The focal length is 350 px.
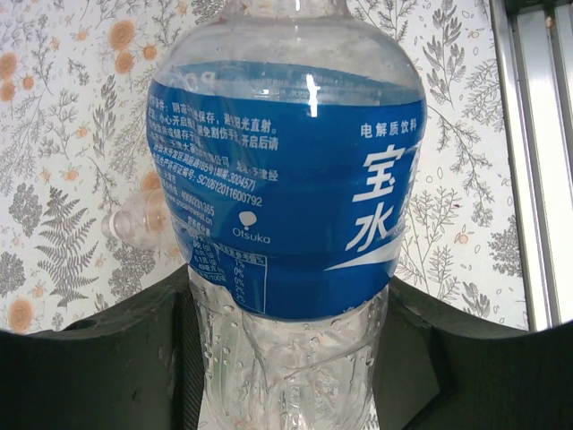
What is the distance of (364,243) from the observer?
0.219 ft

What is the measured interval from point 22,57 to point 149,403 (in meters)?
0.61

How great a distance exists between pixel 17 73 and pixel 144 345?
601 mm

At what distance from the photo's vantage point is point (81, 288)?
428mm

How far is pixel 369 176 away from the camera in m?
0.06

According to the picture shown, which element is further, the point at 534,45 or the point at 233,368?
the point at 534,45

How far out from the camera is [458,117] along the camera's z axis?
1.082 feet

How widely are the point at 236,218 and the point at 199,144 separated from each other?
0.048 feet

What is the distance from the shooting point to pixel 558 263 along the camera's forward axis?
0.969ft

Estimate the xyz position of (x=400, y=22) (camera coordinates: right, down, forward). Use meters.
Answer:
(0.120, -0.197, 0.355)

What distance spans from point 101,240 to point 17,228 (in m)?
0.14

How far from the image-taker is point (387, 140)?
5.9 centimetres

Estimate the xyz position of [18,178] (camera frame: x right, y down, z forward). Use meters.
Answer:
(-0.365, -0.051, 0.479)

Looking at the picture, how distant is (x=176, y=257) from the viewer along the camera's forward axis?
0.40 metres

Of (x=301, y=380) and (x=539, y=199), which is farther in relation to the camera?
(x=539, y=199)

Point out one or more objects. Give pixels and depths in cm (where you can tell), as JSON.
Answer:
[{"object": "clear bottle", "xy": [134, 224]}, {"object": "blue-label bottle", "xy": [286, 179], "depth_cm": 5.8}]

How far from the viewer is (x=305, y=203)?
0.195 feet

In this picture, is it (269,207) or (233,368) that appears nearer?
(269,207)
